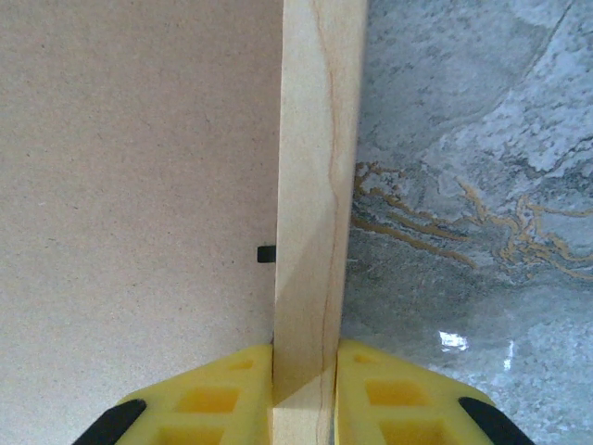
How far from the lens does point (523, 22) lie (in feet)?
0.235

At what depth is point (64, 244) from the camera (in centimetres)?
10.9

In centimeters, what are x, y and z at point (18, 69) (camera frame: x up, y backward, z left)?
(4.1, -9.7, 7.5)

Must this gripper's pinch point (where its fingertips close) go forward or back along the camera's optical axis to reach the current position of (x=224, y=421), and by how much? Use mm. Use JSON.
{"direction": "back", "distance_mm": 35}

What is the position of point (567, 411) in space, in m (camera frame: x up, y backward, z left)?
(-0.048, -0.092, -0.069)

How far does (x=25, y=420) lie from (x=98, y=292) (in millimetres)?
67

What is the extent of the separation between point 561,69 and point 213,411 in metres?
0.098

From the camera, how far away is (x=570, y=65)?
7.2cm

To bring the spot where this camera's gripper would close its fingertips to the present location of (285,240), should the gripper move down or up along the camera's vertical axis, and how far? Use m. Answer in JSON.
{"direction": "up", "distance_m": 0.031}

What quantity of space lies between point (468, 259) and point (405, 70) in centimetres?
4.6

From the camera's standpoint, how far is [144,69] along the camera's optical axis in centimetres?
9.1

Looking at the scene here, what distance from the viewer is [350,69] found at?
7.2 cm

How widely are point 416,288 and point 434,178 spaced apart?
0.028m

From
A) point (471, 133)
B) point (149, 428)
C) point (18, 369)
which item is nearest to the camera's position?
point (149, 428)

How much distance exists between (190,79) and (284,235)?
1.82 inches

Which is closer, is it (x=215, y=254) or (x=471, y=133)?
(x=471, y=133)

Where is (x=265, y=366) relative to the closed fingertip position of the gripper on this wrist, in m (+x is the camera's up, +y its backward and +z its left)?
(0.005, 0.016, 0.008)

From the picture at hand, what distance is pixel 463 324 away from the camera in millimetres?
91

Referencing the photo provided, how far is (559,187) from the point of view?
78 mm

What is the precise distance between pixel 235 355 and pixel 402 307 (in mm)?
43

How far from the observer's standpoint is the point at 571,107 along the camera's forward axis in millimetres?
74

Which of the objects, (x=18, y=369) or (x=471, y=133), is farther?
(x=18, y=369)

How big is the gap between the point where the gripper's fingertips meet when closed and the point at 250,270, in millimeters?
27

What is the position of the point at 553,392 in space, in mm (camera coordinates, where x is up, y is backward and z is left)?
(-43, -92, -65)

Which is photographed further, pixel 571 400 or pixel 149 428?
pixel 571 400

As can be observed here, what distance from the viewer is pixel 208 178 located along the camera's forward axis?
0.095 meters

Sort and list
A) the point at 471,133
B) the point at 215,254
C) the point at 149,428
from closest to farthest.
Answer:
the point at 149,428, the point at 471,133, the point at 215,254
